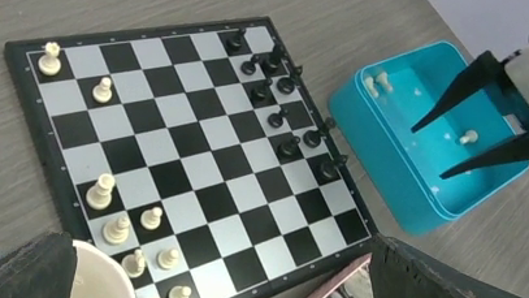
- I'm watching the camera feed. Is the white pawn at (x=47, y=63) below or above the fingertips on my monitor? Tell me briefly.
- In the image, the white pawn at (x=47, y=63) is above the fingertips.
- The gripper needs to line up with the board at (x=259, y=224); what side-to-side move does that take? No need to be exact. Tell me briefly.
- Roughly 29 millimeters to the right for the board at (x=259, y=224).
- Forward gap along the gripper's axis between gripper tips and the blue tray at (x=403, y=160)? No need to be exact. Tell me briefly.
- 265 millimeters ahead.
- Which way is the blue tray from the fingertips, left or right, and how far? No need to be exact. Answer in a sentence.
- I'd say 179 millimeters to the right.
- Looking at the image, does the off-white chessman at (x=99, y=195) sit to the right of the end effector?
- no
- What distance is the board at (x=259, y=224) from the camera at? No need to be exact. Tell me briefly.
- Roughly 458 millimeters.
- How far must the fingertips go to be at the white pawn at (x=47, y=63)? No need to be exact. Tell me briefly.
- 343 millimeters away.
